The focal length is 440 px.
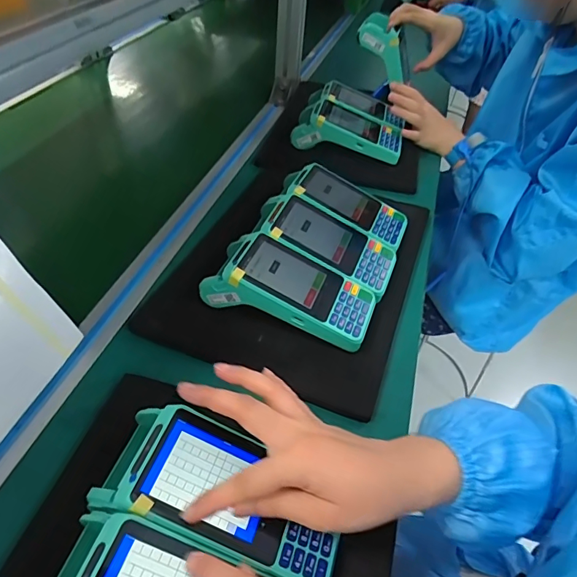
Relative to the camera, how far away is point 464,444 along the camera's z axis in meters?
0.312

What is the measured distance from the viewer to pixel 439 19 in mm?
676

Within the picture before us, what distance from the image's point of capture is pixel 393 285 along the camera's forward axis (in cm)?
50.1

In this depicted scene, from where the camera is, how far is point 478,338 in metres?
0.850

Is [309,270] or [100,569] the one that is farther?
[309,270]

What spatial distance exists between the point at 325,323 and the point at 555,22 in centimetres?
51.2

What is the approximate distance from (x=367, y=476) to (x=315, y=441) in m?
0.038

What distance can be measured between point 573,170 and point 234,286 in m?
0.492

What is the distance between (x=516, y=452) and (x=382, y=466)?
9.8 cm

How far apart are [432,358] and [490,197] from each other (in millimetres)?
802

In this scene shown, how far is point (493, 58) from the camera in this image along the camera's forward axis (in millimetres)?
805

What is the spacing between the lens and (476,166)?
69.5 centimetres

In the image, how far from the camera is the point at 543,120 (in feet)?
2.268

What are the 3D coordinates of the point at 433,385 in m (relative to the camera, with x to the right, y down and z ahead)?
(0.449, 0.302, 1.379)

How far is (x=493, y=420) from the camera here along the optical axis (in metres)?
0.326

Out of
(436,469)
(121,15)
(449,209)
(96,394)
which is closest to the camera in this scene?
(436,469)

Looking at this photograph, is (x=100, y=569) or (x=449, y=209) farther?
(x=449, y=209)

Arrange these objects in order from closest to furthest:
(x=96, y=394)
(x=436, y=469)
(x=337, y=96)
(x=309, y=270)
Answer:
(x=436, y=469) < (x=96, y=394) < (x=309, y=270) < (x=337, y=96)

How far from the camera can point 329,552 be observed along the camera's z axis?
29.6 cm

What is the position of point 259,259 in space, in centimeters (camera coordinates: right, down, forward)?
(-2.9, -2.9, 44.4)

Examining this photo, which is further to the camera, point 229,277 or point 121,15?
point 121,15

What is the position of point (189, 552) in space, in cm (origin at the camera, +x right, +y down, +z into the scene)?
(-6.0, 15.9, 26.7)

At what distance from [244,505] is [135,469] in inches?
2.99
